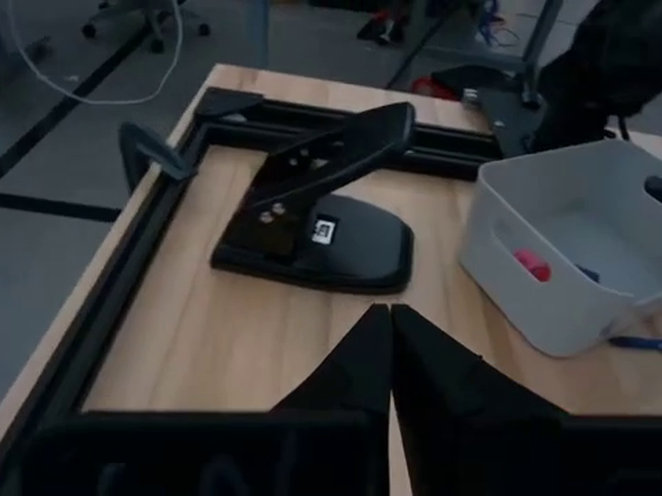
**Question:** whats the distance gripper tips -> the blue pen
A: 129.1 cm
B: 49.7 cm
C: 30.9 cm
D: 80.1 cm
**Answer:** C: 30.9 cm

